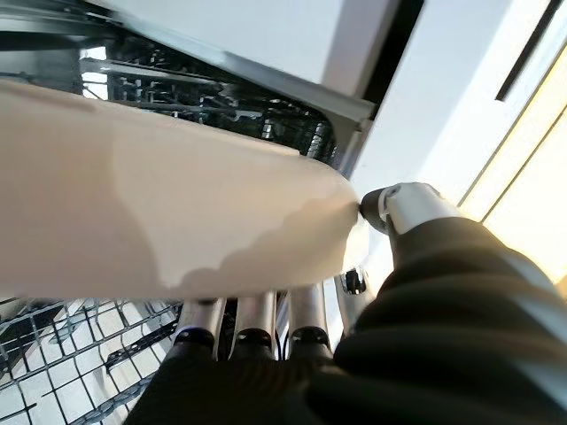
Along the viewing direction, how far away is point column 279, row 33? 0.230 metres.
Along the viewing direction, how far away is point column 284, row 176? 0.091 metres.
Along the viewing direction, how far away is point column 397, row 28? 0.169 metres.
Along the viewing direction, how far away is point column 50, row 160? 0.063 metres.
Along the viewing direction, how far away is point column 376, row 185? 0.192 metres.
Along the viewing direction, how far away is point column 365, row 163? 0.191 metres.
